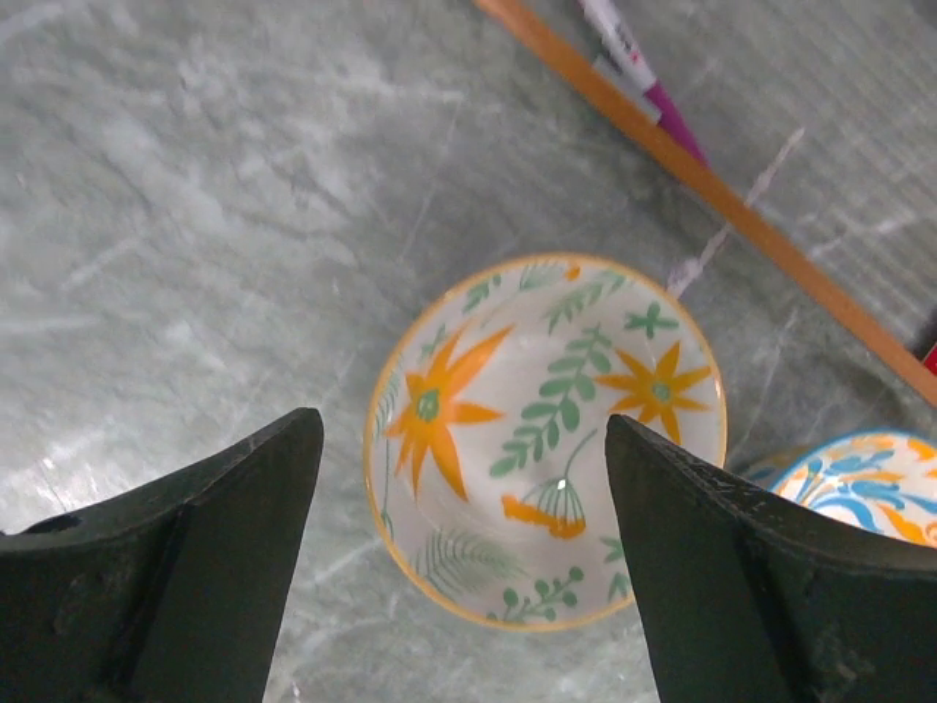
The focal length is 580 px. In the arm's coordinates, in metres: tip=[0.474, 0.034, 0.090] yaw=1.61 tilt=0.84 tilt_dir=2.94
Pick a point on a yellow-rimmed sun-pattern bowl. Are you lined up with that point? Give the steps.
Yellow-rimmed sun-pattern bowl: pixel (499, 391)
Going straight down, the gripper lands at: (431, 398)
Gap right in the image ≈ 0.028 m
Gap up in the image ≈ 0.000 m
Image right, in the arm's axes = (cos(yaw), sin(yaw)) = (cos(1.61), sin(1.61)) = (-0.039, 0.999)
Image up, in the arm's axes = (-sin(yaw), cos(yaw)) = (-0.999, -0.039)
Move = gap right * image right + gap up * image up = 0.028 * (-0.039, 0.999) + 0.000 * (-0.999, -0.039) = (-0.001, 0.028) m
Goal = tip + move = (0.474, 0.034) + (-0.001, 0.028) = (0.473, 0.062) m
Length of the move = sqrt((-0.001)^2 + 0.028^2) = 0.028 m
Lined up (within 0.02 m)? 0.028 >= 0.02, so no
